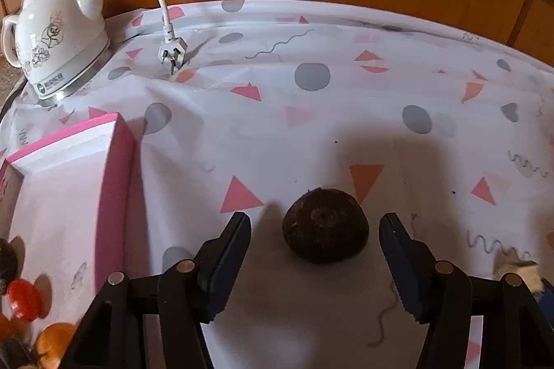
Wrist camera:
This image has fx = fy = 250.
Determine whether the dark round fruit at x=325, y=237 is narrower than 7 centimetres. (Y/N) Y
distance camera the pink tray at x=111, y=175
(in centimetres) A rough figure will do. 12 centimetres
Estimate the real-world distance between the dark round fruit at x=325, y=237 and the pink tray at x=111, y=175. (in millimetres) 131 millimetres
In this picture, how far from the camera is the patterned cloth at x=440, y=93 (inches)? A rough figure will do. 9 inches
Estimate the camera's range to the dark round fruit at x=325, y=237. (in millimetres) 119 millimetres
